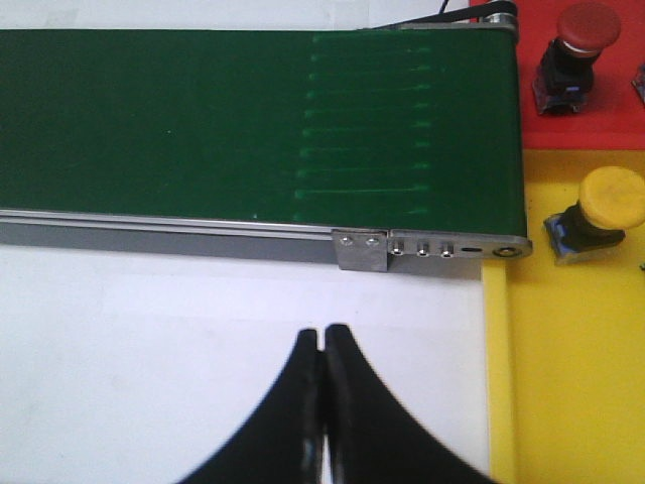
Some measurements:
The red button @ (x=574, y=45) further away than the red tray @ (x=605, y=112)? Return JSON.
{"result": false}
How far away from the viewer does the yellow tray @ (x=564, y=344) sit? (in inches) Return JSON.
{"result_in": 12.5}
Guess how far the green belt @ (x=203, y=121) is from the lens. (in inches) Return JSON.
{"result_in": 13.1}
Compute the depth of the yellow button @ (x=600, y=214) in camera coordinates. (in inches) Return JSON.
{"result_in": 10.7}
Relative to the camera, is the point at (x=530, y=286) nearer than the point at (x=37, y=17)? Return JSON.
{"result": true}
